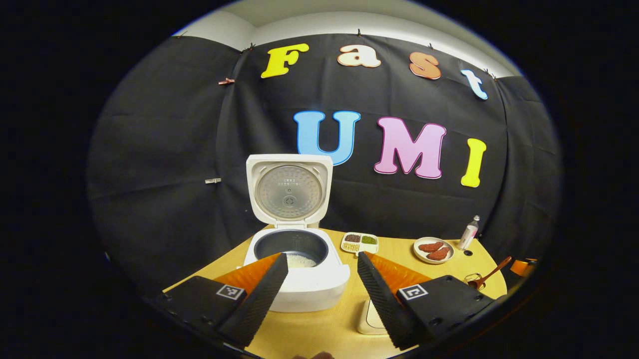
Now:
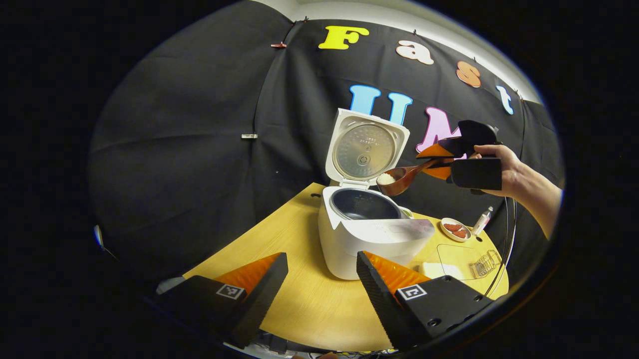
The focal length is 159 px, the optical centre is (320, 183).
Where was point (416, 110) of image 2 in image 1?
[367, 125]
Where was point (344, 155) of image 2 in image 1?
[268, 200]
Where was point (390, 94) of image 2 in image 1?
[335, 114]
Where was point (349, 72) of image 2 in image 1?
[292, 98]
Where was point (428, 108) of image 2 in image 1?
[380, 120]
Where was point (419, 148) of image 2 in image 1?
[378, 168]
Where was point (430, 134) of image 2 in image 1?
[388, 149]
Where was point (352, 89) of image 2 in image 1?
[296, 117]
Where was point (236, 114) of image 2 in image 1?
[197, 161]
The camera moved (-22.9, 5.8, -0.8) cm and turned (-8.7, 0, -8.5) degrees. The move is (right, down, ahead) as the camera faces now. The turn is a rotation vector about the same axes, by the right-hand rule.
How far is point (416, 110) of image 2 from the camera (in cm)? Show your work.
Match in image 1: (367, 125)
Lens distortion: too large to triangulate
Estimated depth: about 64.5 cm
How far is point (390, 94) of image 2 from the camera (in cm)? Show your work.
Match in image 1: (335, 114)
Lens distortion: too large to triangulate
Estimated depth: about 65.8 cm
